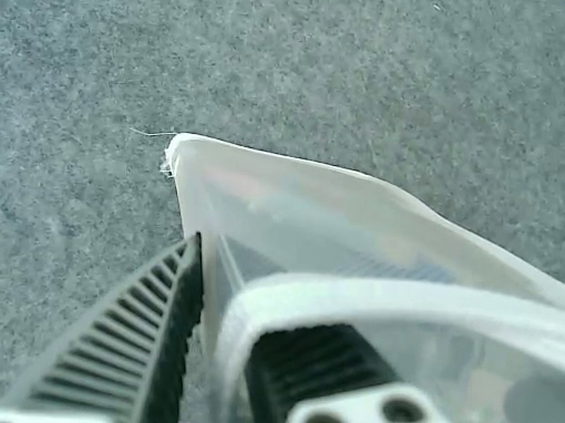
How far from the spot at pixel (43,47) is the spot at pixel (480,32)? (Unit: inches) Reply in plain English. In the real scene, the spot at pixel (480,32) and the spot at pixel (43,47) are separated by 9.6 inches, point to point.
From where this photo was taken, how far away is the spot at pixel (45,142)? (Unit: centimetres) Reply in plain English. The spot at pixel (45,142) lies at roughly 24.5 centimetres from the camera.
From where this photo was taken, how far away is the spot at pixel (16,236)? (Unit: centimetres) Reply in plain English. The spot at pixel (16,236) sits 23.9 centimetres from the camera.
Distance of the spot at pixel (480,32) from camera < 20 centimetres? Nope.
